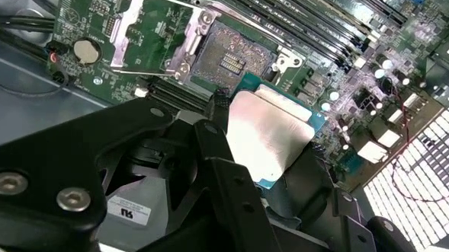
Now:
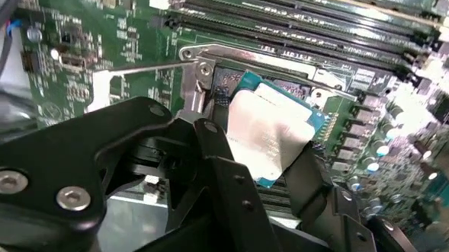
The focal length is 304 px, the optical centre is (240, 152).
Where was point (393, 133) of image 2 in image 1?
[326, 107]
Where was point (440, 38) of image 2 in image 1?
[369, 44]
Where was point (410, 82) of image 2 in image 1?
[343, 69]
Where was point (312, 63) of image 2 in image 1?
[283, 38]
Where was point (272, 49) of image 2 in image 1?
[258, 19]
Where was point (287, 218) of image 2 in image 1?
hidden
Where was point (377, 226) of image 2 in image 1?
on the gripper
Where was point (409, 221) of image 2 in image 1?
hidden
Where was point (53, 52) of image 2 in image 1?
out of view
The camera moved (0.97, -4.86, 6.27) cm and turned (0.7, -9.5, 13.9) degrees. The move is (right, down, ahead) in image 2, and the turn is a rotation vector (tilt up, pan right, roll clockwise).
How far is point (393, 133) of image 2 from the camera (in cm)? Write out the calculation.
Match in image 1: (326, 107)
Lens distortion: small
Corrected for the turn = (326, 107) rotated by (-0.7, 9.5, -13.9) degrees = (369, 81)
Shift in y = 81 - 133 = -52 px
Pixels from centre = 81 - 152 = -71 px
Depth = (focal length * move down - pixels from centre * move ahead) / shift = (304 * (-4.86) - (-71) * 6.27) / (-52) = (-1477.44 - (-445.17)) / (-52) = -1032.27 / (-52) = 19.9 cm
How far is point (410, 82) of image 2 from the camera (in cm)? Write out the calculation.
Match in image 1: (343, 69)
Lens distortion: small
Corrected for the turn = (343, 69) rotated by (-0.7, 9.5, -13.9) degrees = (377, 37)
Shift in y = 37 - 82 = -45 px
Pixels from centre = 37 - 152 = -115 px
Depth = (focal length * move down - pixels from centre * move ahead) / shift = (304 * (-4.86) - (-115) * 6.27) / (-45) = (-1477.44 - (-721.05)) / (-45) = -756.39 / (-45) = 16.8 cm
